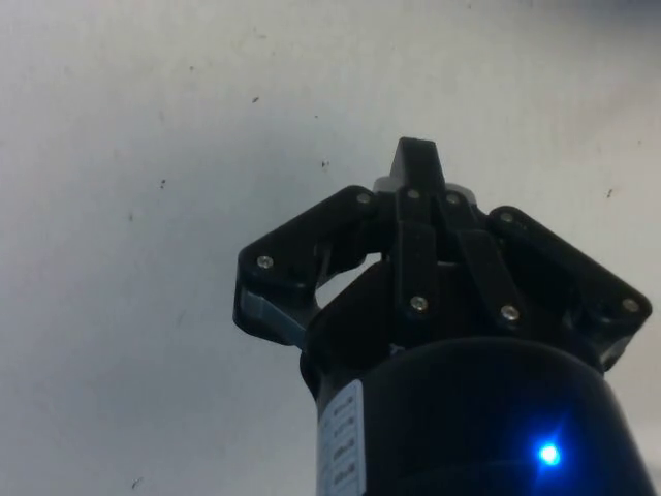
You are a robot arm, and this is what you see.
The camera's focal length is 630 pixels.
Estimate how far from the lens point (52, 305) is. (Unit: meters) A rough figure will do.
Approximately 0.44 meters
Is point (154, 469) located more distant from the camera compared to point (532, 123)? Return a boolean.
True
point (164, 59) or point (230, 297) nearer to camera
Point (164, 59)
Range to point (469, 48)? (Unit: meters) A rough figure will do.
Approximately 0.37 meters
If you stretched a string from point (469, 48) straight to point (154, 469), how long would it be? (Unit: meters) A rough figure will do.
Approximately 0.41 meters
How far does the camera sit from point (26, 371)? (Unit: meters) A rough figure will do.
Approximately 0.47 meters
